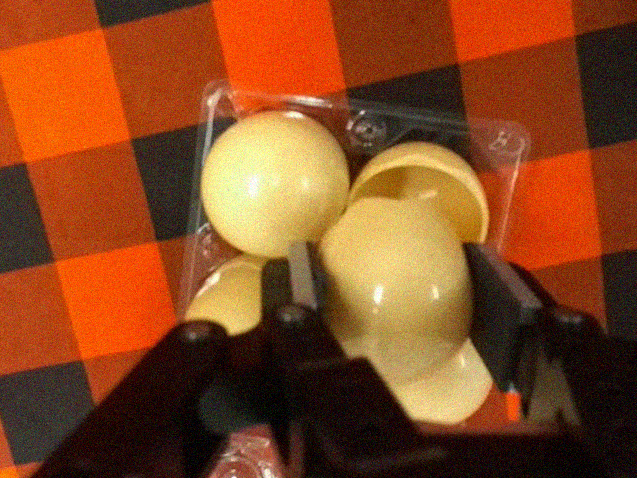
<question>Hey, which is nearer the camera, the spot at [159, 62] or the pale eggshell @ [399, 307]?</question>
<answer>the pale eggshell @ [399, 307]</answer>
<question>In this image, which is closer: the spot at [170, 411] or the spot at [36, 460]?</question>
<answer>the spot at [170, 411]</answer>
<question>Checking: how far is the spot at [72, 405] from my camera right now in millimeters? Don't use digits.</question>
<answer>two hundred forty-eight millimetres</answer>
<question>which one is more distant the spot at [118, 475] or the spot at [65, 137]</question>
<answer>the spot at [65, 137]</answer>
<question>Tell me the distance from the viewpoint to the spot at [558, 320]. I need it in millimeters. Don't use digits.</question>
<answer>one hundred thirty-one millimetres</answer>
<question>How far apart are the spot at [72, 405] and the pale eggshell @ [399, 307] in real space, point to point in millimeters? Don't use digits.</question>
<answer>one hundred sixty-three millimetres</answer>
